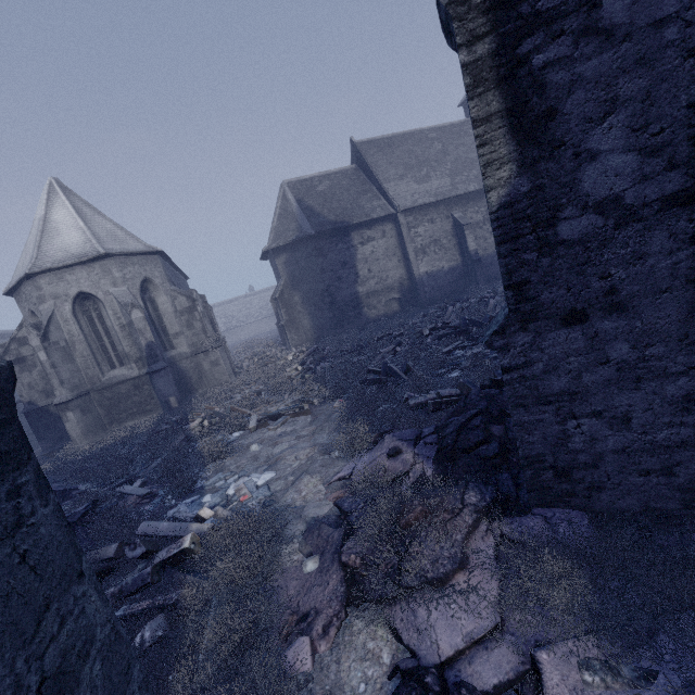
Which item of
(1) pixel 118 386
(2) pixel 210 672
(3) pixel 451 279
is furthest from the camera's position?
(3) pixel 451 279

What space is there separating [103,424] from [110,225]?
9.31 m

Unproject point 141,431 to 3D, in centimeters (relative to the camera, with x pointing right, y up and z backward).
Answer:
(-791, -324, -1336)

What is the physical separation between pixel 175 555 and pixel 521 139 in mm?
5853

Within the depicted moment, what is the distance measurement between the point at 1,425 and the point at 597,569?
4.35 meters

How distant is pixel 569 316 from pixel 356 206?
75.5 feet

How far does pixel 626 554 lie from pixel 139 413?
17.4m

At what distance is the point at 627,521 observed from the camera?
2.89 meters

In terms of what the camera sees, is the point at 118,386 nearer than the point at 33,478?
No

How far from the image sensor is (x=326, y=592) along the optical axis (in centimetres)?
352

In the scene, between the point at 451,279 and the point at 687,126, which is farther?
the point at 451,279

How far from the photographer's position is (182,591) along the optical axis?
3859 millimetres

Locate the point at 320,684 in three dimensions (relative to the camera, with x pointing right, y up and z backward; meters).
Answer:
(-0.22, -2.74, -2.82)

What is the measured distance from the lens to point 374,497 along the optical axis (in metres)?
4.68

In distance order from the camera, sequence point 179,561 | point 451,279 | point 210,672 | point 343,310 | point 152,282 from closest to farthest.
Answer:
point 210,672
point 179,561
point 152,282
point 343,310
point 451,279

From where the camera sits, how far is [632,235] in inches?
102

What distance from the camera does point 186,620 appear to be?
11.6 ft

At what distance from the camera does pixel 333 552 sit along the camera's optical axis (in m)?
4.02

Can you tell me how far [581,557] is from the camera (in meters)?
2.93

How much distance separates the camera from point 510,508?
11.7ft

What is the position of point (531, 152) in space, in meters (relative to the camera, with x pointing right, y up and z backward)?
(1.41, 1.49, -2.65)

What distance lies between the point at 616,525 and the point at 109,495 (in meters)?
9.27
